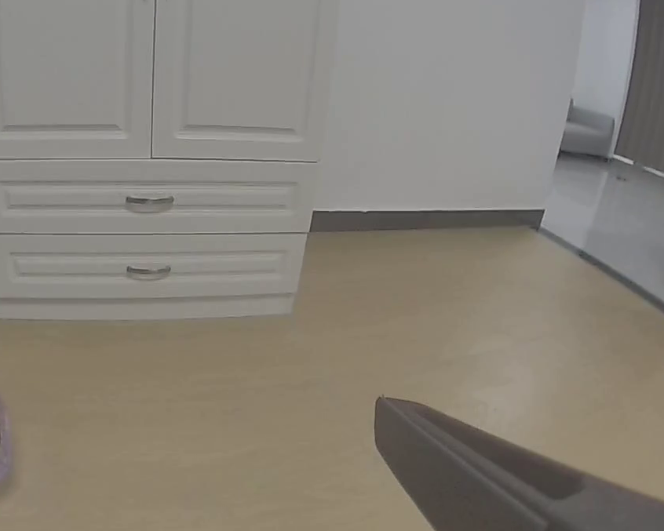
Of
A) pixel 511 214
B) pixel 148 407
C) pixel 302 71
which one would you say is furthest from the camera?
pixel 511 214

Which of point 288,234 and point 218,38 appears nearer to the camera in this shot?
point 218,38

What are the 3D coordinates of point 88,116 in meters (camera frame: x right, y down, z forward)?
(-0.479, -0.302, 0.685)

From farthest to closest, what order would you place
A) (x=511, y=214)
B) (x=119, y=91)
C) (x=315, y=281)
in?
(x=511, y=214) → (x=315, y=281) → (x=119, y=91)

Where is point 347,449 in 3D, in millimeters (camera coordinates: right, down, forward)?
(46, 364, 817)

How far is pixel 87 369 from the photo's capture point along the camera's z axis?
2.613 ft

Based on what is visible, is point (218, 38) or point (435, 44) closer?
point (218, 38)

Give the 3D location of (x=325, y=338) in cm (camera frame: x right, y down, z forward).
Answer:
(-1.3, 19.4, 112.3)

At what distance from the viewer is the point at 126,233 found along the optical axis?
84.6 cm

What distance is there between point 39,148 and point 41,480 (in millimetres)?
659

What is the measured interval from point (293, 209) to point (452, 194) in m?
1.180

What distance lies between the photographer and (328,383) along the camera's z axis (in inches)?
38.38

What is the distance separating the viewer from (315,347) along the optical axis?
1078mm

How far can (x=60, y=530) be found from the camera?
1.612ft

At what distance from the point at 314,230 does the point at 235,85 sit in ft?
3.215

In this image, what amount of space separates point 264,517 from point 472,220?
70.22 inches

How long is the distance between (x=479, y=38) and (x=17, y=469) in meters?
2.064

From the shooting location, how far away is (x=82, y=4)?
57.4 cm

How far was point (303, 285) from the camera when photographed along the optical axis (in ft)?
4.383

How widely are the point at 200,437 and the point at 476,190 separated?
1.725 meters

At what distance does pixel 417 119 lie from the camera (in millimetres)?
1676

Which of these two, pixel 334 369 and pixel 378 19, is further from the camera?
pixel 378 19

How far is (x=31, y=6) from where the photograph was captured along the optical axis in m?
0.527
